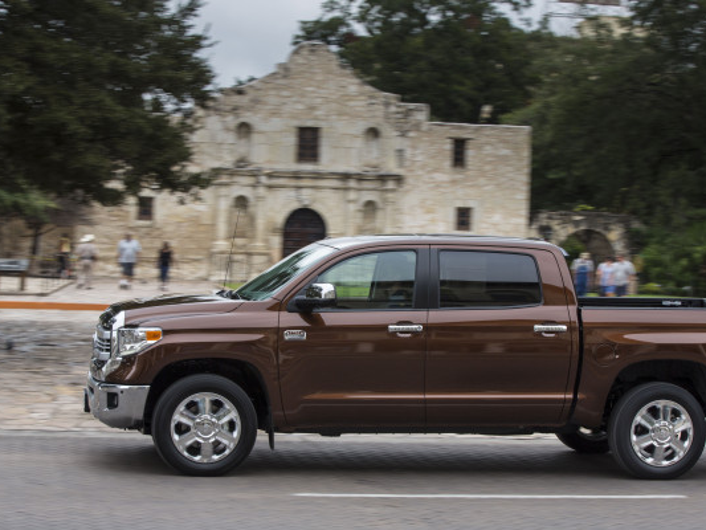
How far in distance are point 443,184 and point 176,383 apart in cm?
3855

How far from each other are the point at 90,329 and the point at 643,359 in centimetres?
1408

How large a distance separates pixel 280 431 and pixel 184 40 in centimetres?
1118

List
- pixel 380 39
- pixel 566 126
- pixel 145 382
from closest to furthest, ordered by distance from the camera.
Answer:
1. pixel 145 382
2. pixel 566 126
3. pixel 380 39

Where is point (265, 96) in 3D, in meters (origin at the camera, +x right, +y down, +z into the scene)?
(-3.88, -7.51, 44.36)

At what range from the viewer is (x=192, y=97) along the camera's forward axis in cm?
1775

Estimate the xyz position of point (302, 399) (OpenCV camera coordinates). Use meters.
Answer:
(-0.38, 1.03, 7.61)

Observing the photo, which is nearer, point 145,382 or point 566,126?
point 145,382

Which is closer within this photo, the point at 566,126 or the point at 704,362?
the point at 704,362

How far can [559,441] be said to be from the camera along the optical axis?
1010 centimetres

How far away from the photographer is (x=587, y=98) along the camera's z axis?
42.7 m

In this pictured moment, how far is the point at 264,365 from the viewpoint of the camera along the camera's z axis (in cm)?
758

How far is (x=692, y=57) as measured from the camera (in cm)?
4222

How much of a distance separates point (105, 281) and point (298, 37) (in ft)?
89.4

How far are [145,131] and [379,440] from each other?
8.30m

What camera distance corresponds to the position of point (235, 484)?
294 inches

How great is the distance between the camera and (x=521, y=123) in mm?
49604

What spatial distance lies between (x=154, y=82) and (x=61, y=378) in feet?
19.0

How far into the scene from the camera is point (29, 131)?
15.5 meters

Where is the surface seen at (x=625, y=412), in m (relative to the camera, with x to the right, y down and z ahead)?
(2.20, 1.19, 7.97)

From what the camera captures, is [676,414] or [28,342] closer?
[676,414]

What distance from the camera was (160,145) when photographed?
55.4ft

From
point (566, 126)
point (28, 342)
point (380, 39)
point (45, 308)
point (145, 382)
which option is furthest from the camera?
point (380, 39)
